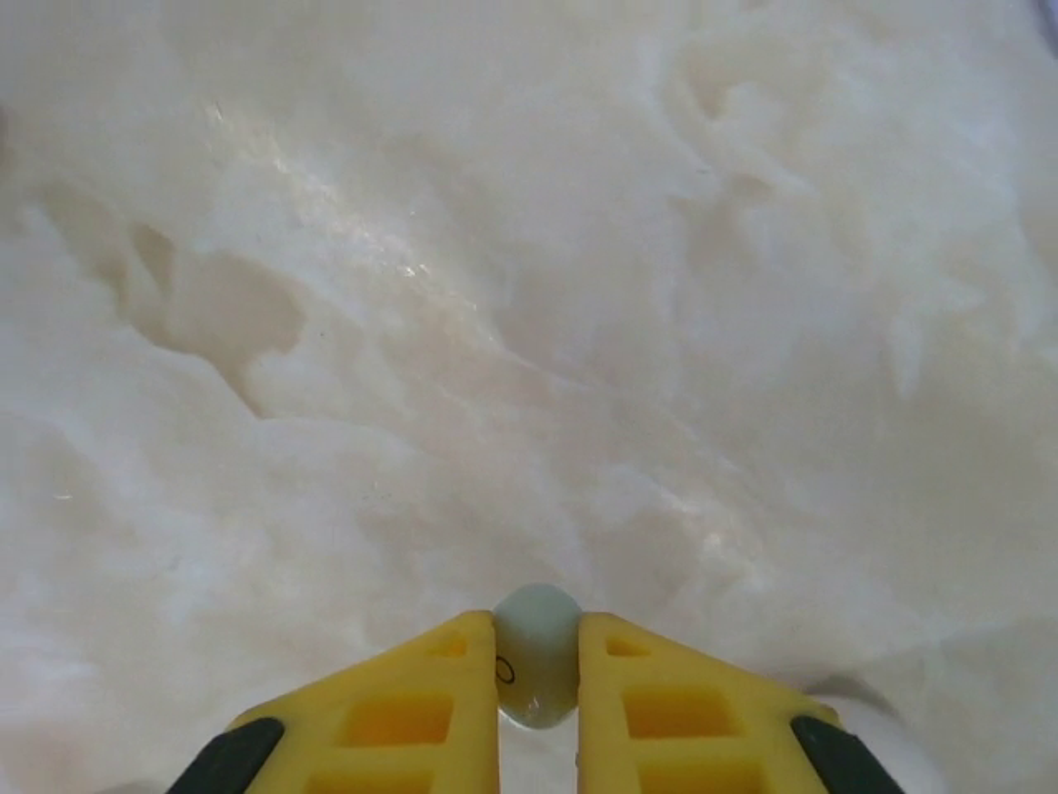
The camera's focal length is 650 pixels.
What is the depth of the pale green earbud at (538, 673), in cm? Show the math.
Physical size ≈ 1.9 cm
Endpoints: (538, 584), (538, 728)
Apparent size = 728 - 584 = 144 px
Depth = focal length * physical size / apparent size = 650 * 1.9 / 144 = 8.6 cm
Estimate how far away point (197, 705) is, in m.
0.148
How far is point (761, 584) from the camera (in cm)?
14.1
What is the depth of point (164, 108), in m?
0.128
